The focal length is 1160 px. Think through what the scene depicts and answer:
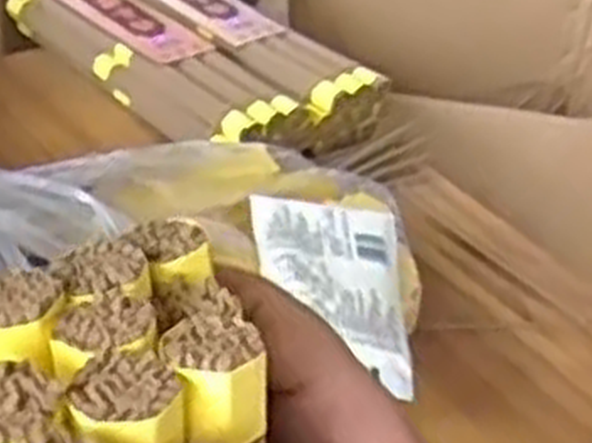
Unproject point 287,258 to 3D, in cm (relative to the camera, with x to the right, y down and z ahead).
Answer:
(-0.5, 2.2, 69.1)

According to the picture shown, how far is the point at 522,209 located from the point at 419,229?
0.962 feet

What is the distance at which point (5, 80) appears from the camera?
37.70 inches

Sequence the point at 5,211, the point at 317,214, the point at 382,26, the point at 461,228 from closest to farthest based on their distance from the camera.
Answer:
1. the point at 5,211
2. the point at 317,214
3. the point at 461,228
4. the point at 382,26

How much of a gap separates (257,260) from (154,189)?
76 millimetres

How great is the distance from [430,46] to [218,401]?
1.322m

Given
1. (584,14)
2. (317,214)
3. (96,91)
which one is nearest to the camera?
(317,214)

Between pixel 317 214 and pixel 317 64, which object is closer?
pixel 317 214

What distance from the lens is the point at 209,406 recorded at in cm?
23.4

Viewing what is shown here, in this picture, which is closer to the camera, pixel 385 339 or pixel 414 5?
pixel 385 339

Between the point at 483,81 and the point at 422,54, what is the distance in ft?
0.284

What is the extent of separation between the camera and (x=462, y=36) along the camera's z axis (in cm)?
151.8

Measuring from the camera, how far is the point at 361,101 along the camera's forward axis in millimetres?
904

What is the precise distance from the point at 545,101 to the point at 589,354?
80.4 cm

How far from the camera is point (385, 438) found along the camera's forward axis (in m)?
0.281

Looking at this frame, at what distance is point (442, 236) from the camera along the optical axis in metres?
0.834

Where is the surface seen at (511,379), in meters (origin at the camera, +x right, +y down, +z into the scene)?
(0.131, 0.097, 0.721)

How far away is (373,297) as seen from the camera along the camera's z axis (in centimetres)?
68.8

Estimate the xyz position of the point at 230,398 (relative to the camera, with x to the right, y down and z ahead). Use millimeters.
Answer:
(-13, 36, 235)

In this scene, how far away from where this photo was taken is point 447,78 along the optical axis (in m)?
1.547

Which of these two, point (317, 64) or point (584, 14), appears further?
point (584, 14)

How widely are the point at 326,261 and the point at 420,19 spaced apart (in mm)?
864

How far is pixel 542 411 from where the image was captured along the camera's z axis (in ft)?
2.306
